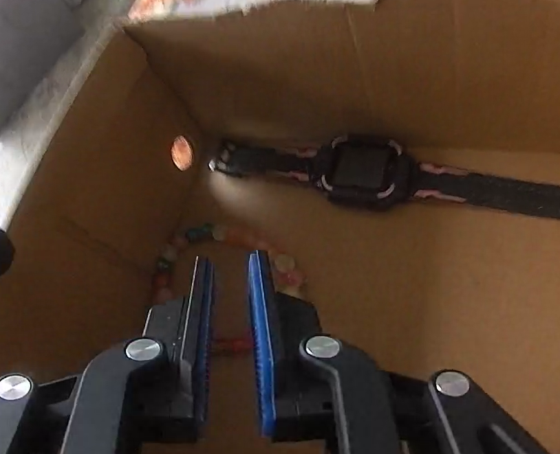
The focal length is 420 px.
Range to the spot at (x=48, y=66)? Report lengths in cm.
129.0

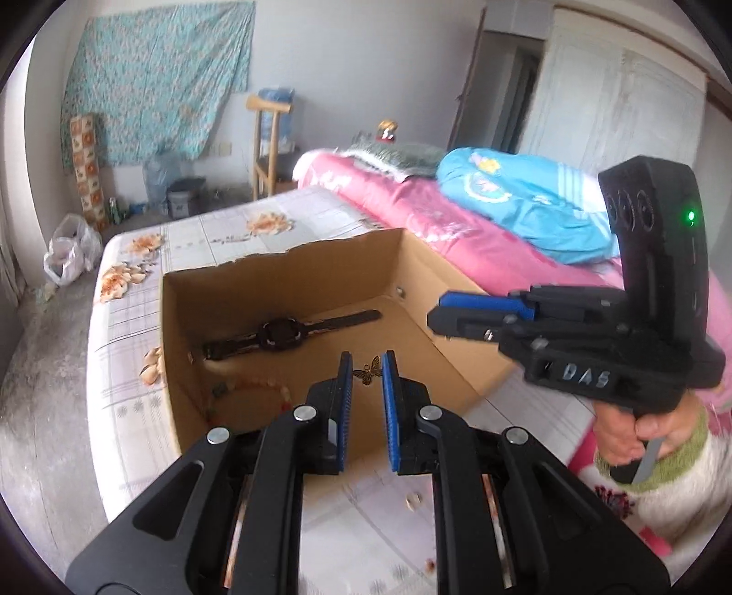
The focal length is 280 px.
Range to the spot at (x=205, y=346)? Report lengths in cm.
28.7

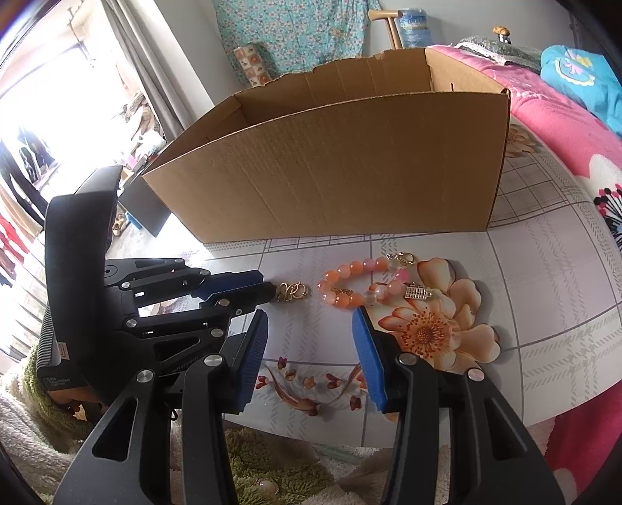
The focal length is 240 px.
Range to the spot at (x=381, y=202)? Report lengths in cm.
15.7

